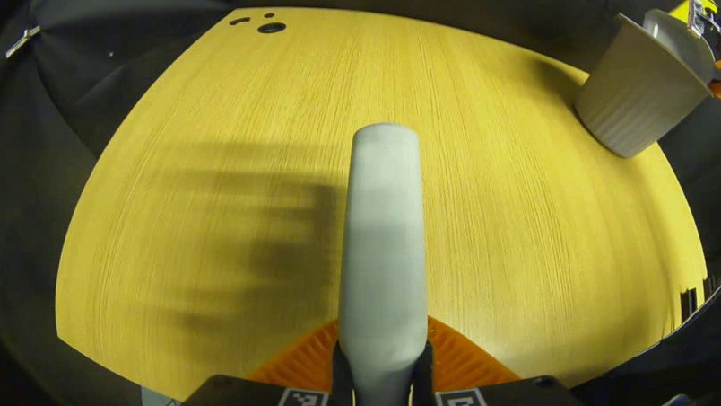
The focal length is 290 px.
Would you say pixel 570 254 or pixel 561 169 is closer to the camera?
pixel 570 254

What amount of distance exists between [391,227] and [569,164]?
361mm

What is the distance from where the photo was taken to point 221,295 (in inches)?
8.47

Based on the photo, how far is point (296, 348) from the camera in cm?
11.0

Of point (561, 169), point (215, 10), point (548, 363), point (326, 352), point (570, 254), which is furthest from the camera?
point (215, 10)

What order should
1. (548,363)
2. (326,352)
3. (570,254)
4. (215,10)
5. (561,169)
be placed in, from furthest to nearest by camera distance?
(215,10) > (561,169) > (570,254) > (548,363) > (326,352)

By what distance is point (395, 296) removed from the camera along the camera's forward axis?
0.368 ft

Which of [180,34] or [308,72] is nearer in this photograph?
[308,72]

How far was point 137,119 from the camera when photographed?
11.52 inches

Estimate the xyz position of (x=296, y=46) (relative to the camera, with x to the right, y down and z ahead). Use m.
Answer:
(-0.107, -0.283, 0.389)

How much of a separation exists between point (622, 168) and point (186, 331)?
2.192 ft

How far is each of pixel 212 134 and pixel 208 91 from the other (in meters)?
0.096

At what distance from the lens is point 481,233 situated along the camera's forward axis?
26.9 centimetres

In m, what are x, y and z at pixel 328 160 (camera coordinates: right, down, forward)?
(-0.033, -0.050, 0.292)

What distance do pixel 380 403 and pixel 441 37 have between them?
0.600m

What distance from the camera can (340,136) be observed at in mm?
308

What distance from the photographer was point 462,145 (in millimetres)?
322

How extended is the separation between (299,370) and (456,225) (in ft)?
0.721

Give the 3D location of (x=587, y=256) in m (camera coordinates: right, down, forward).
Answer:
(0.275, 0.078, 0.264)

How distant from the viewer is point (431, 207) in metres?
0.278

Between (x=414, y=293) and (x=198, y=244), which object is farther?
(x=198, y=244)

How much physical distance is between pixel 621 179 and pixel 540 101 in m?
0.212

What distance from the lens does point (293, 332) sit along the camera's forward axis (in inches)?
8.19
